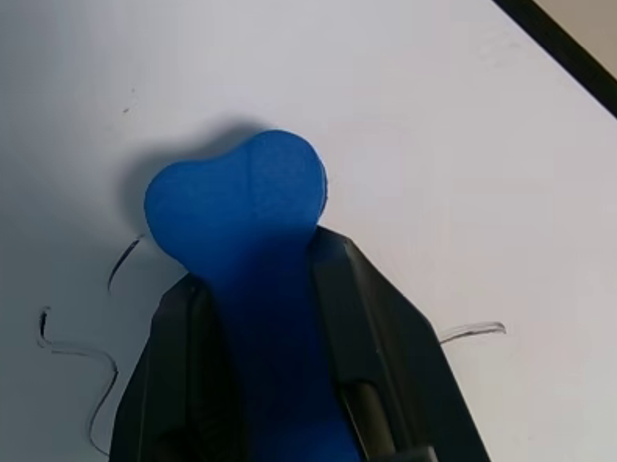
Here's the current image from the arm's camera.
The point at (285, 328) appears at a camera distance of 12.4 centimeters.
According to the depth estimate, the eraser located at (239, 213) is 12.2 centimeters from the camera.
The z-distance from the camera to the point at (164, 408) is 9.2 centimeters.
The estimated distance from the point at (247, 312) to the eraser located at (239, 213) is 2.0 centimeters.
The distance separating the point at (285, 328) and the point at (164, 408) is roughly 3.7 centimeters.
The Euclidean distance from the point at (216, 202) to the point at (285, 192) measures 1.4 centimeters.
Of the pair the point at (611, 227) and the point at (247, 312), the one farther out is the point at (611, 227).
